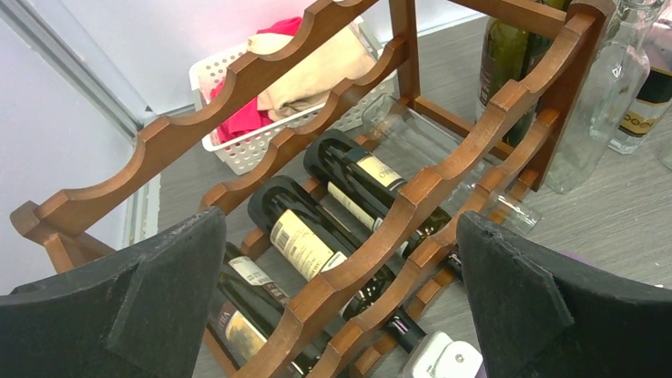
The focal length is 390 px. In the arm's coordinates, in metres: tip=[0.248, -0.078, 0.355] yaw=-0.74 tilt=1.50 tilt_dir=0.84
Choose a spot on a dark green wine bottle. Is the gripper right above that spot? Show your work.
Dark green wine bottle: pixel (310, 238)
Spot straight below the gripper: (404, 369)
Gap right in the image ≈ -0.087 m
Gap up in the image ≈ 0.121 m
Image right, in the arm's axes = (cos(yaw), sin(yaw)) = (cos(-0.74), sin(-0.74)) = (0.738, -0.674)
Image up, in the arm's axes = (-sin(yaw), cos(yaw)) = (0.674, 0.738)
Move = gap right × image right + gap up × image up = -0.087 × (0.738, -0.674) + 0.121 × (0.674, 0.738) = (0.017, 0.148) m
Target = tip + move = (0.248, -0.078) + (0.017, 0.148) = (0.265, 0.070) m
Distance to move = √(0.017² + 0.148²) = 0.149 m
Lined up (within 0.02 m)? 0.149 ≥ 0.02, so no
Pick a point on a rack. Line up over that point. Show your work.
Rack: pixel (53, 222)
Spot straight below the gripper: (404, 369)
Gap right in the image ≈ -0.242 m
Gap up in the image ≈ 0.068 m
Image right, in the arm's axes = (cos(yaw), sin(yaw)) = (cos(-0.74), sin(-0.74)) = (0.738, -0.674)
Image up, in the arm's axes = (-sin(yaw), cos(yaw)) = (0.674, 0.738)
Move = gap right × image right + gap up × image up = -0.242 × (0.738, -0.674) + 0.068 × (0.674, 0.738) = (-0.133, 0.213) m
Target = tip + move = (0.248, -0.078) + (-0.133, 0.213) = (0.115, 0.135) m
Distance to move = √((-0.133)² + 0.213²) = 0.251 m
Lined up to begin with (within 0.02 m)? 0.251 ≥ 0.02, so no
